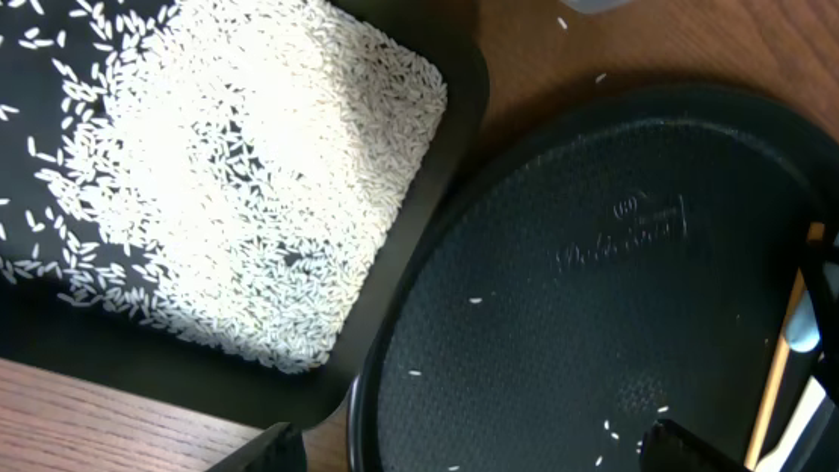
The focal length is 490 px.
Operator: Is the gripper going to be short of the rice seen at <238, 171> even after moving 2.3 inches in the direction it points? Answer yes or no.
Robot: Yes
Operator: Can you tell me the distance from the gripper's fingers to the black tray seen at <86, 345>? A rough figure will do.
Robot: About 20 centimetres
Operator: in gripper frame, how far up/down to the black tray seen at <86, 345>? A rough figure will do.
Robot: Down 5 centimetres
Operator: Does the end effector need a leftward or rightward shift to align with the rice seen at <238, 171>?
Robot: Left
